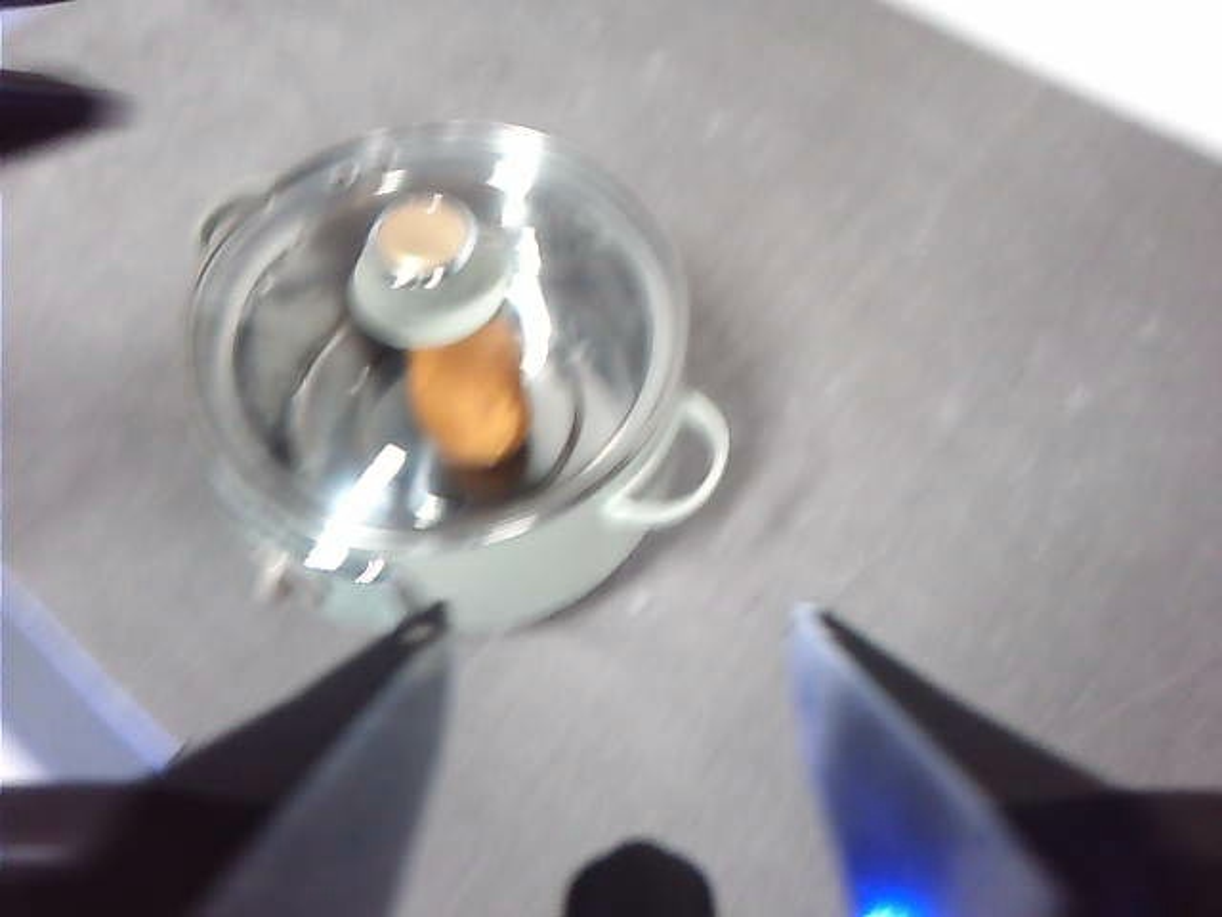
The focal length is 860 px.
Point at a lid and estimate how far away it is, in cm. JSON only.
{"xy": [329, 463], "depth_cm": 48.6}
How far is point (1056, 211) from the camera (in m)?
0.64
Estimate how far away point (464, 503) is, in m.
0.47
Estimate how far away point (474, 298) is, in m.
0.39
